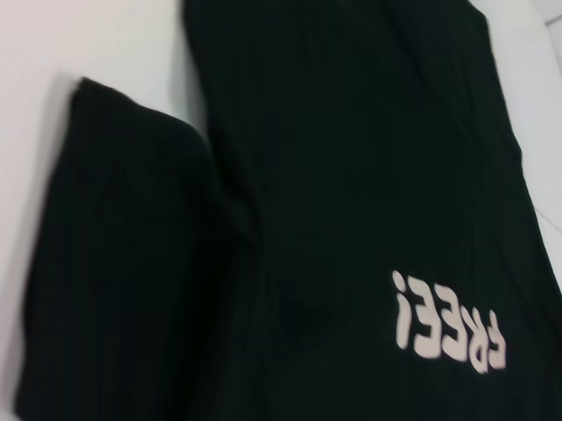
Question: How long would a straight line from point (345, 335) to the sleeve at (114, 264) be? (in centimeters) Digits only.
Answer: 13.9

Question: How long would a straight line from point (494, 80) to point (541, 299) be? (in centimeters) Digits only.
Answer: 28.6

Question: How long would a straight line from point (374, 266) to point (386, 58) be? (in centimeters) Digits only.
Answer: 20.9

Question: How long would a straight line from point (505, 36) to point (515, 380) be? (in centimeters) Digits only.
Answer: 56.7

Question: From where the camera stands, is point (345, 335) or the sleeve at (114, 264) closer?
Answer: sleeve at (114, 264)

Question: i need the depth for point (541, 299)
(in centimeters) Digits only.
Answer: 54.7

